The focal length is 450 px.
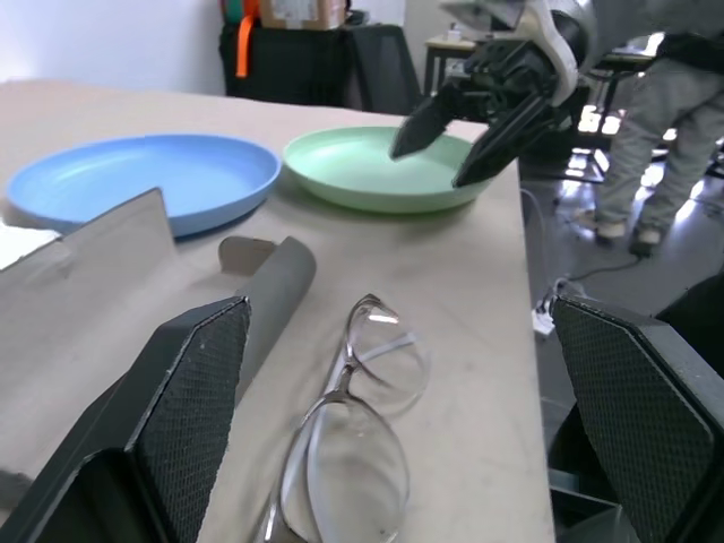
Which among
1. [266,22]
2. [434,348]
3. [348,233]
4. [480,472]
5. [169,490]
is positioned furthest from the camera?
[266,22]

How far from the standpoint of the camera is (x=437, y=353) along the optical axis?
226 millimetres

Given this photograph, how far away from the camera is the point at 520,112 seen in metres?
0.27

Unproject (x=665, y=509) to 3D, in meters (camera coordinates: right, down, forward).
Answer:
(0.045, 0.035, 0.065)

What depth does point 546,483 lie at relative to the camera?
0.552 ft

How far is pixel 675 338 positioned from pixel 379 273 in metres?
0.22

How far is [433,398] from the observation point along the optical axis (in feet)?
0.66

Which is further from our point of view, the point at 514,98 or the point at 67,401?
the point at 514,98

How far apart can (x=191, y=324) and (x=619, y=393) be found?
75 mm

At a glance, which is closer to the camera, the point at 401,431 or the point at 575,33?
the point at 401,431

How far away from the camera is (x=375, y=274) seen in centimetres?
28.6

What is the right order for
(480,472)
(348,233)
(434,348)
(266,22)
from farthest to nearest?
1. (266,22)
2. (348,233)
3. (434,348)
4. (480,472)

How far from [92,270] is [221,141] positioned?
288 millimetres

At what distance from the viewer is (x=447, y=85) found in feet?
1.11

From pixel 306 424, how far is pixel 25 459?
4.25 inches

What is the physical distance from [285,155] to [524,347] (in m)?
0.28

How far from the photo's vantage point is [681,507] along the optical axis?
0.206 ft

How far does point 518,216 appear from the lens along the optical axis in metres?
0.37

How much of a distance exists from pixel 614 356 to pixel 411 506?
0.11m

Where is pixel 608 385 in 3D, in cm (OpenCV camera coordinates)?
(4.5, 2.0, 8.1)

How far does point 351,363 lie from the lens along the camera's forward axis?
0.22 meters

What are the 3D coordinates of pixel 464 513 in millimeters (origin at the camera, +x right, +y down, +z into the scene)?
(36, 85, 157)

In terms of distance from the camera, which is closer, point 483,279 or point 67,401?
point 67,401
